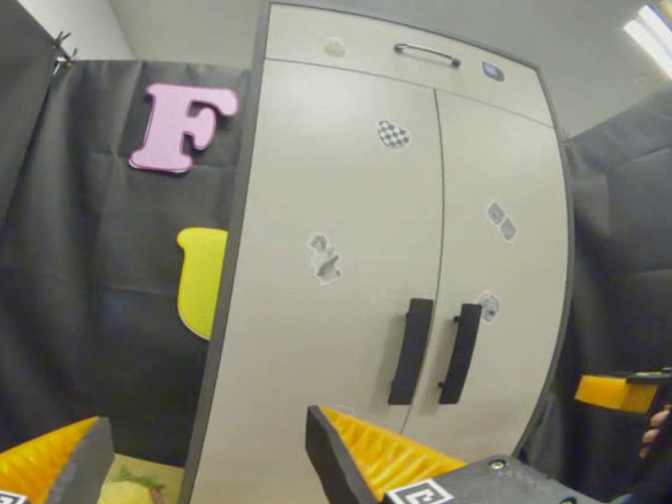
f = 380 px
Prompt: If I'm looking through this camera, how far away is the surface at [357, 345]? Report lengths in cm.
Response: About 45.5 centimeters.

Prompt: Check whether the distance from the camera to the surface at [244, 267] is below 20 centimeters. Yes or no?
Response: No.

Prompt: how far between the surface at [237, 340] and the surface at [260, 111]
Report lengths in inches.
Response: About 13.8 inches.

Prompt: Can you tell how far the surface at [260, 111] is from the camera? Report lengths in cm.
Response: About 47.3 centimeters.

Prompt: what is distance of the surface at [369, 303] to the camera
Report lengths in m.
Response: About 0.467 meters.

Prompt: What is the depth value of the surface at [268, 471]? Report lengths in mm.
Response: About 414 millimeters.

